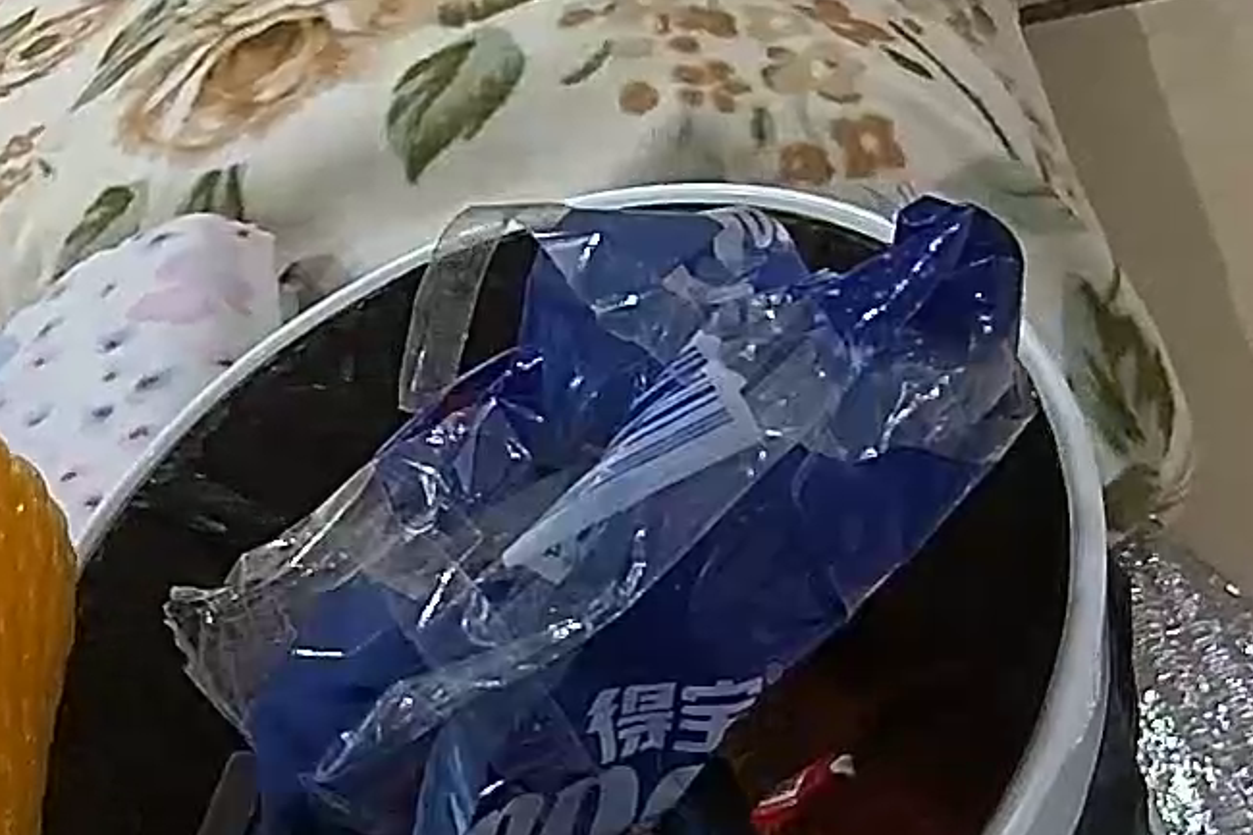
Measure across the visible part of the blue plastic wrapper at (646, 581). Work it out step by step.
Actual size ≈ 4.4 cm
Edges: (452, 386), (758, 695)
Size in the image = √((758 − 452)² + (695 − 386)²) = 435 px
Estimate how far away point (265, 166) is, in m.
0.470
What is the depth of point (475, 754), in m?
0.102
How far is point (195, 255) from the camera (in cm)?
43.2
